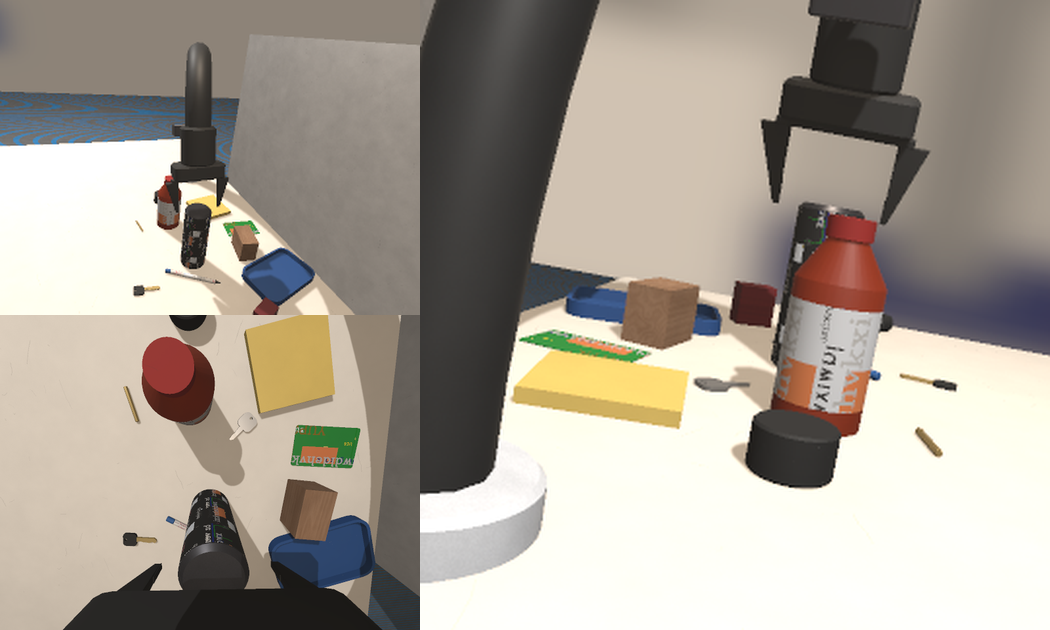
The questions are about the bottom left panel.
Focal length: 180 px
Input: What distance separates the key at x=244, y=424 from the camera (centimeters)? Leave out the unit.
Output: 24
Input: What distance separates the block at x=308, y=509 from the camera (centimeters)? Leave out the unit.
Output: 22
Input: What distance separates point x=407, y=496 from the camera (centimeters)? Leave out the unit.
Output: 48
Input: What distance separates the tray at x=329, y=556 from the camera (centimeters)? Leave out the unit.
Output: 28
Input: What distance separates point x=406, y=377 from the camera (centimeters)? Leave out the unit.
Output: 46
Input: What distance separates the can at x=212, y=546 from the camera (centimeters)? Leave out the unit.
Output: 13
